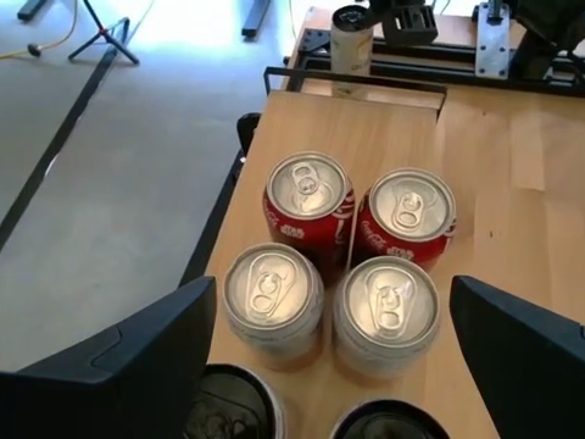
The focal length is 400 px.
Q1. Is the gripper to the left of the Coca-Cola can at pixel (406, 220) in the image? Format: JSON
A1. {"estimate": true}

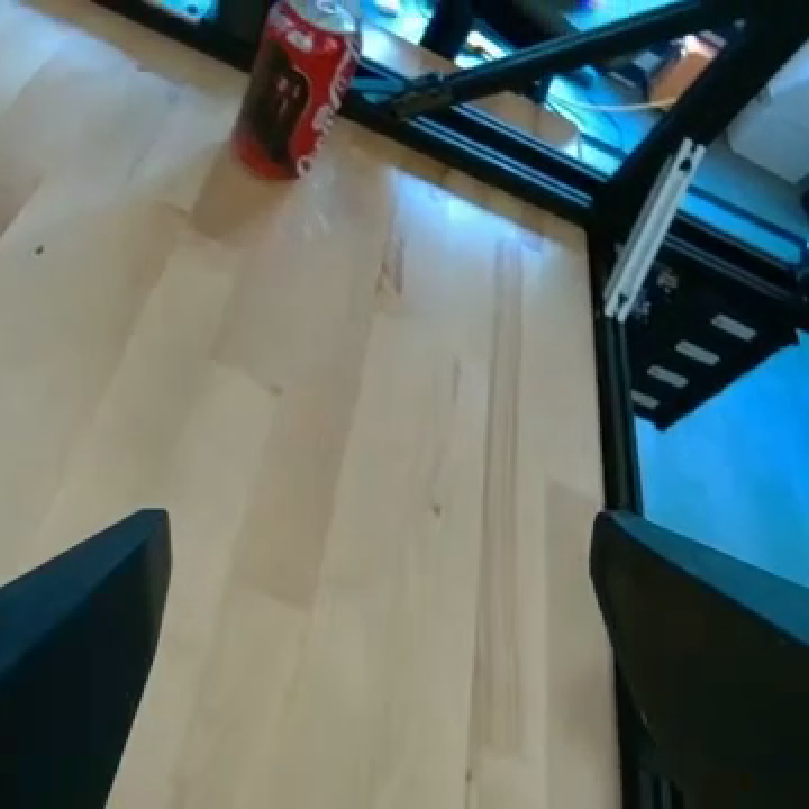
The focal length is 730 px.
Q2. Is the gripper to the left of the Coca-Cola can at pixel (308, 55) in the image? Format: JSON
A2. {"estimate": false}

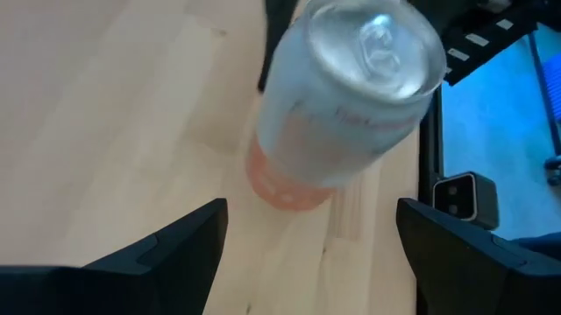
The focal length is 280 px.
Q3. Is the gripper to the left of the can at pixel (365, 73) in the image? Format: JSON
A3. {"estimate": true}

